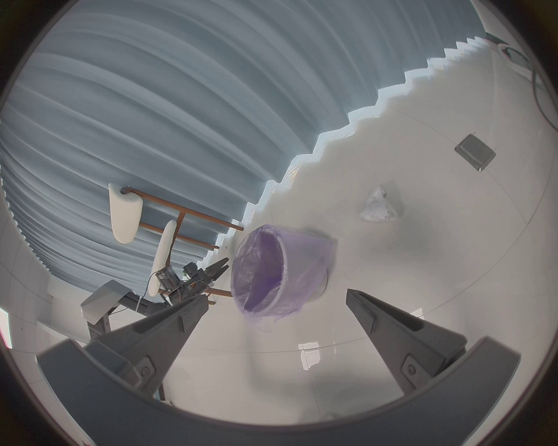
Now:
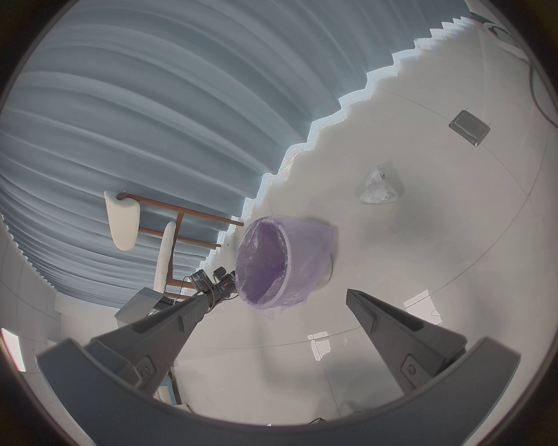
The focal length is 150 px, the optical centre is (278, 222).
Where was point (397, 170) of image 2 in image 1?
[399, 190]
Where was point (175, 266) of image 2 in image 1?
[172, 264]
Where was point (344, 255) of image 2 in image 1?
[340, 269]
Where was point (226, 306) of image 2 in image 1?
[217, 309]
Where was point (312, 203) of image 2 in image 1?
[313, 214]
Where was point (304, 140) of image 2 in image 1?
[310, 152]
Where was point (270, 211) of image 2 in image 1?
[270, 219]
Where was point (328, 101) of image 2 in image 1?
[337, 115]
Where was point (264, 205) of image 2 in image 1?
[265, 212]
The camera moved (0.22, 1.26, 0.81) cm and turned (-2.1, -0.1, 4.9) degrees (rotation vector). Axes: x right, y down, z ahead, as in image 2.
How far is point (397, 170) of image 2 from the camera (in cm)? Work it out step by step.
Match in image 1: (399, 190)
Lens distortion: too large to triangulate
Depth: about 37.9 cm
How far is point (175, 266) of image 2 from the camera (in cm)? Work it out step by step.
Match in image 1: (172, 264)
Lens distortion: too large to triangulate
Depth: about 121.1 cm
